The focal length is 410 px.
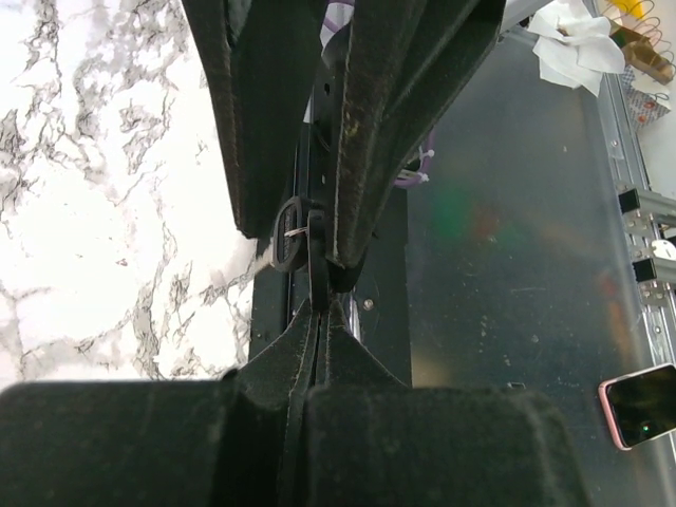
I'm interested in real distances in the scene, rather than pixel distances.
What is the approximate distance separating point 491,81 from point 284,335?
60.2 cm

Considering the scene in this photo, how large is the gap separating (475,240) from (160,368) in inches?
14.28

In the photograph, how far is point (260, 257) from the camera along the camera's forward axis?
381 millimetres

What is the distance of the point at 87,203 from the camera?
33.7cm

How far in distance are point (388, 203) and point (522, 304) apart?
0.20m

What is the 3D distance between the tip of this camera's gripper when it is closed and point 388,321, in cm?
27.2

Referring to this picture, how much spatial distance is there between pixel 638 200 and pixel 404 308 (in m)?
0.44

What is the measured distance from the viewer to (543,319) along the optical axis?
1.636 ft

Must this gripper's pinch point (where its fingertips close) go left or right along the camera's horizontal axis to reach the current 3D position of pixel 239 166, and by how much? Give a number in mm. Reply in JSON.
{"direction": "left", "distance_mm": 18}

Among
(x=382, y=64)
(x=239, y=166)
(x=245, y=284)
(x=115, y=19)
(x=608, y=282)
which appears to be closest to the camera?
(x=382, y=64)

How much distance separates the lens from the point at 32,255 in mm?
311

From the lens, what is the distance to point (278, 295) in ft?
1.25

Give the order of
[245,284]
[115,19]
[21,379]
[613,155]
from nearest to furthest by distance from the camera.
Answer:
1. [21,379]
2. [245,284]
3. [115,19]
4. [613,155]

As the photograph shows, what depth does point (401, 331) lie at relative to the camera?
415 millimetres

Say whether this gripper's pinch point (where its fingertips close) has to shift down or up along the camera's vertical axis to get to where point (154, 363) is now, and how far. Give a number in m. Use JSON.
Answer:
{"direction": "down", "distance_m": 0.064}

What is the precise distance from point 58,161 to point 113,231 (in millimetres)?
74

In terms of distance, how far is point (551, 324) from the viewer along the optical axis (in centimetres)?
50.1

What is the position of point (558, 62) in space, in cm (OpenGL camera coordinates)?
(35.2, 31.7, -66.3)

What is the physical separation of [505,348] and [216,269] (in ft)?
1.06

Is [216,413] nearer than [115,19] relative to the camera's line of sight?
Yes

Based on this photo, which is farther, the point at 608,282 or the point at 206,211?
the point at 608,282

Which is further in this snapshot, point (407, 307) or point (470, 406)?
point (407, 307)

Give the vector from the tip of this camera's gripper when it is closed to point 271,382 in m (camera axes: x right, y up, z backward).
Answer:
(-0.007, -0.005, 0.072)

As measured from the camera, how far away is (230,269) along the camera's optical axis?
0.37m

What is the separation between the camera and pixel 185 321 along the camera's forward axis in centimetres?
34.1

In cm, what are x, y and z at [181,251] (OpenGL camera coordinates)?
(-13.8, 0.6, -35.6)

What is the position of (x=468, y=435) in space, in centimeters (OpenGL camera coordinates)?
(1.0, -1.4, -3.1)
